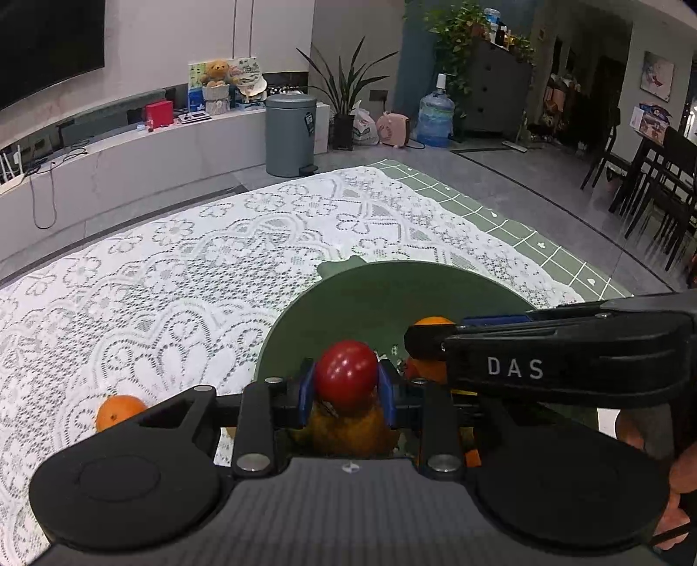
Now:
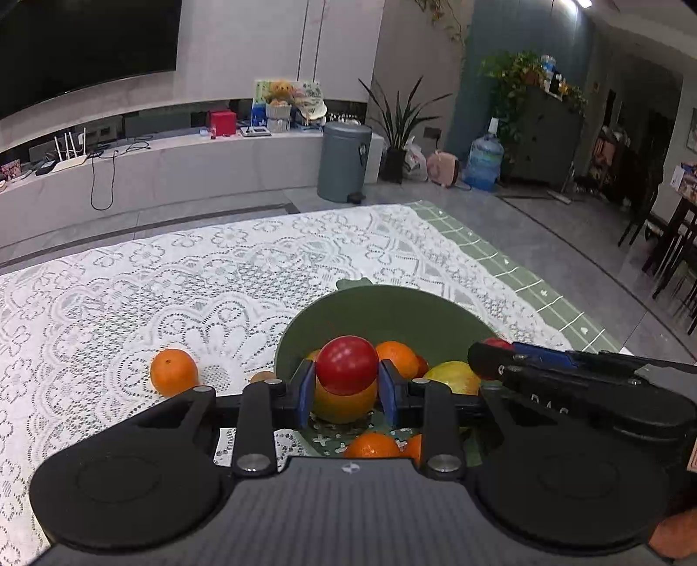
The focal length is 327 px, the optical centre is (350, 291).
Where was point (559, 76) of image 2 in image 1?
[504, 28]
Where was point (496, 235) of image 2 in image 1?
[458, 190]
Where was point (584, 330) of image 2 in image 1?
[591, 281]
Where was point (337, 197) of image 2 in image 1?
[288, 171]
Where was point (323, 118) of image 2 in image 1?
[263, 93]
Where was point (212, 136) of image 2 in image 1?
[150, 129]
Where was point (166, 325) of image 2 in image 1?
[110, 357]
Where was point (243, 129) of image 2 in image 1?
[181, 117]
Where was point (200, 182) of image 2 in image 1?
[143, 179]
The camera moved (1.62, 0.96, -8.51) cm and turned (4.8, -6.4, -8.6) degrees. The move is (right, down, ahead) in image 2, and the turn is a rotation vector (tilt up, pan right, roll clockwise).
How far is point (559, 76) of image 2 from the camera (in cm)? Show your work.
Match in image 1: (504, 28)
Lens distortion: too large to triangulate
Estimated depth ≈ 219.8 cm
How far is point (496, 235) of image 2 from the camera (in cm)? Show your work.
Match in image 1: (458, 190)
Lens distortion: too large to triangulate
Estimated depth ≈ 169.4 cm
